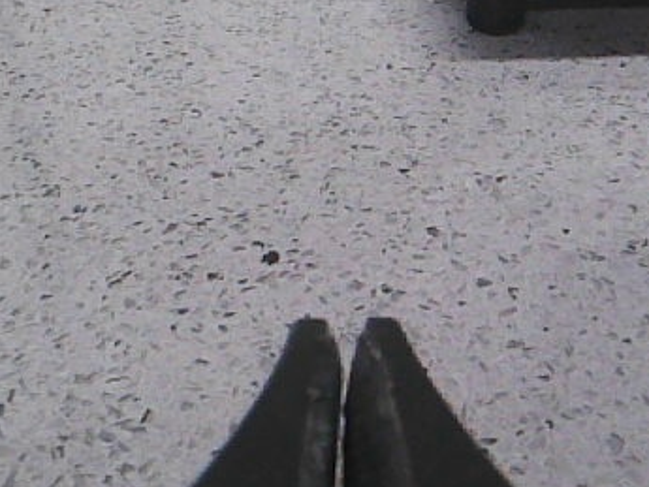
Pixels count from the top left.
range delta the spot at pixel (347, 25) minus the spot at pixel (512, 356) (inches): 3.8
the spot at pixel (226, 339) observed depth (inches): 7.2
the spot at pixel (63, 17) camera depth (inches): 11.0
